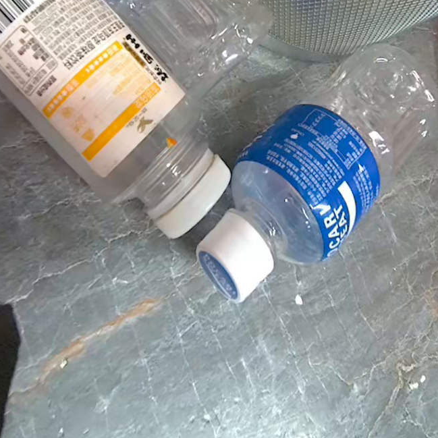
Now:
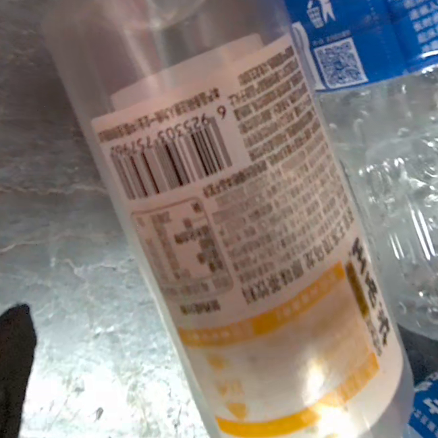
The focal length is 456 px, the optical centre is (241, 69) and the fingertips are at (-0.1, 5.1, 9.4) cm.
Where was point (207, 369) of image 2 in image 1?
[64, 122]
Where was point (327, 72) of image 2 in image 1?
out of view
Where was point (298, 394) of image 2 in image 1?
[115, 107]
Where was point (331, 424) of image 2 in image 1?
[139, 118]
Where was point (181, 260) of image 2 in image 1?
[26, 63]
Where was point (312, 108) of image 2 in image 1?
out of view
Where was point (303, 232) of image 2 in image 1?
[88, 28]
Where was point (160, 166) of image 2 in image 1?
out of view
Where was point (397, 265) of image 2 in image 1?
[162, 46]
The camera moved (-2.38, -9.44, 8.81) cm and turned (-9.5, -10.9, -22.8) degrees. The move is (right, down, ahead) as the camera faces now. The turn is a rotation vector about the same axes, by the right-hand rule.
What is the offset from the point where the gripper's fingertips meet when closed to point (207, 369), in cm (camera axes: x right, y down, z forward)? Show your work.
Match in image 1: (64, 122)
Lens distortion: small
Without the rotation = (64, 122) rotated by (9.5, 10.9, 22.8) degrees = (164, -6)
Parallax in y = -6 - 369 = -375 px
Pixels from centre = -6 - 69 = -75 px
Depth = (focal length * move down - pixels from centre * move ahead) / parallax = (456 * (-9.44) - (-75) * 8.81) / (-375) = (-4304.64 - (-660.75)) / (-375) = -3643.89 / (-375) = 9.7 cm
Right of the camera ≈ -0.7 cm
Down from the camera ≈ 6.0 cm
From the fingertips = (right, down, depth) - fingertips = (-0.7, 6.0, 9.7) - (-0.1, 5.1, 9.4) = (-0.6, 0.9, 0.3) cm
Between the fingers? yes
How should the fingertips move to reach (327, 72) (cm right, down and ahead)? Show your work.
Match in image 1: out of view, so can't triangulate
Depth by eye ≈ 11.8 cm
Right of the camera = (x - centre x) * depth / focal length = (327 - 241) * 11.8 / 456 = 2.2 cm
Down from the camera = (y - centre y) * depth / focal length = (72 - 69) * 11.8 / 456 = 0.1 cm
From the fingertips = (right, down, depth) - fingertips = (2.2, 0.1, 11.8) - (-0.1, 5.1, 9.4) = (2.3, -5.0, 2.4) cm
Between the fingers? no
